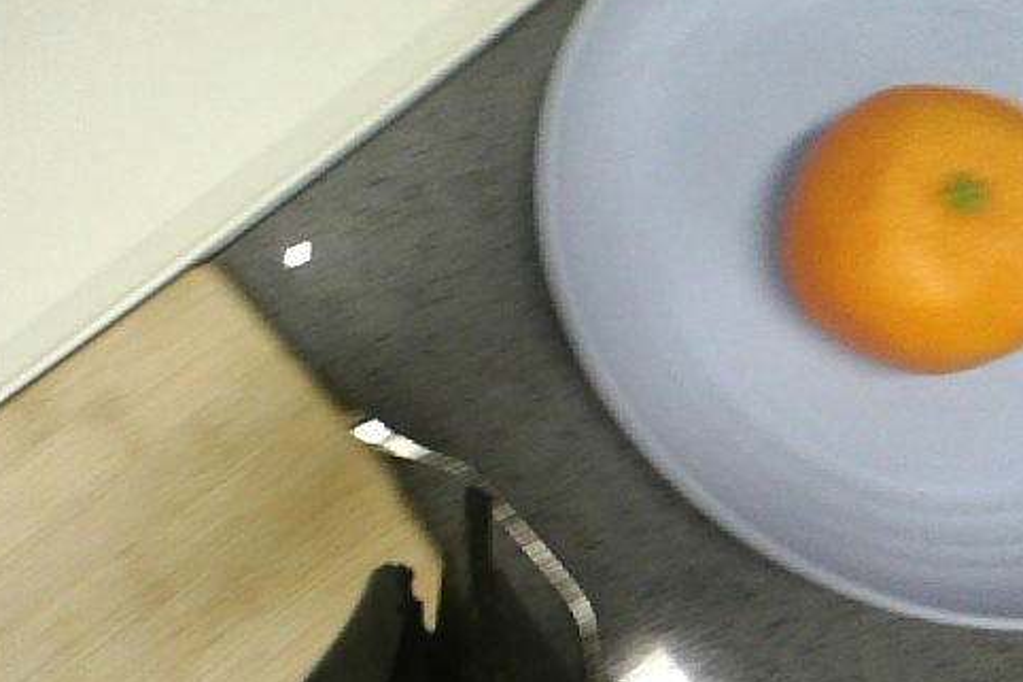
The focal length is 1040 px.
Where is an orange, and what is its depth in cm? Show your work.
Position in the image: (937, 236)
Endpoints: (864, 99), (993, 358)
Span in the image = √((993 - 864)² + (358 - 99)²) = 289 px
True span ≈ 7.1 cm
Depth = focal length · true span / span in the image = 1040 · 7.1 / 289 = 25.6 cm
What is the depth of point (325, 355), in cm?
30.6
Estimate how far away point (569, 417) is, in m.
0.302
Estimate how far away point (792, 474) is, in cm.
29.2
